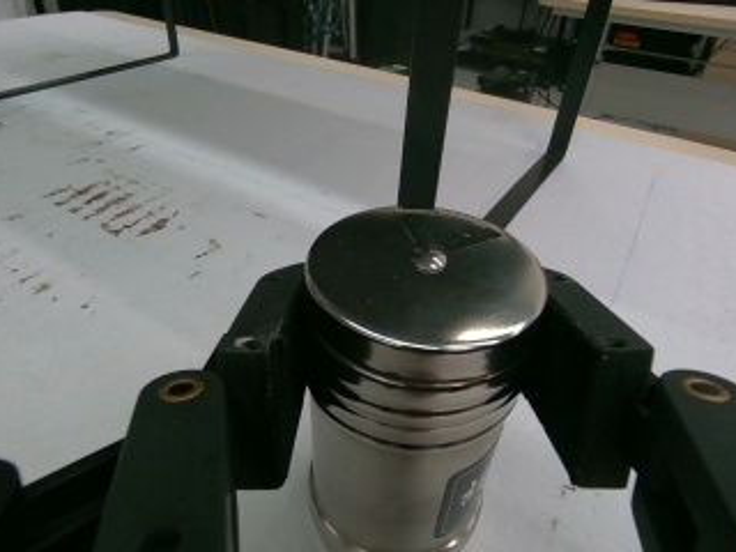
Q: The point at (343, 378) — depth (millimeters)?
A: ~68 millimeters
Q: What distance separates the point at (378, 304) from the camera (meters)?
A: ~0.065 meters
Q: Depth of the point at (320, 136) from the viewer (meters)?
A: ~0.322 meters
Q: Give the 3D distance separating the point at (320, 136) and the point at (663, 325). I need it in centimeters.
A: ~22.3 centimeters
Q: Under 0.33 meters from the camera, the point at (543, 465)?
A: Yep
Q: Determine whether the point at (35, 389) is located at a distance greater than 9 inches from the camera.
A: Nope
